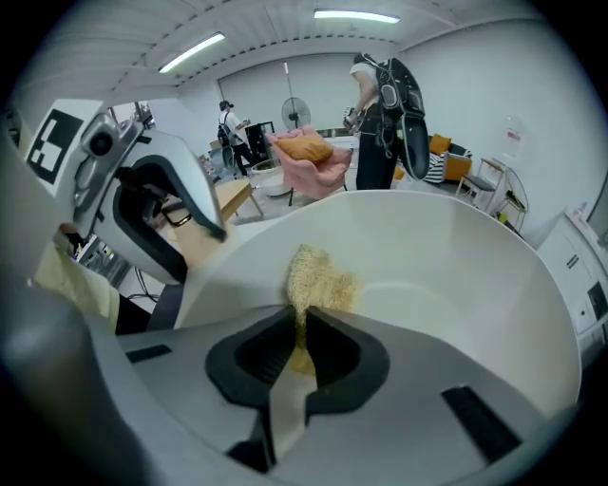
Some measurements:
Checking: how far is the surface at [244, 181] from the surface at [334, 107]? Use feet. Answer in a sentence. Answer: I get 10.9 ft.
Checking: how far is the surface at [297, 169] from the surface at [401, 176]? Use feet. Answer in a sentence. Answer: They're about 4.6 ft apart.
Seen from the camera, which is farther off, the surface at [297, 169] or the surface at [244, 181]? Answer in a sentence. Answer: The surface at [244, 181] sits farther back.
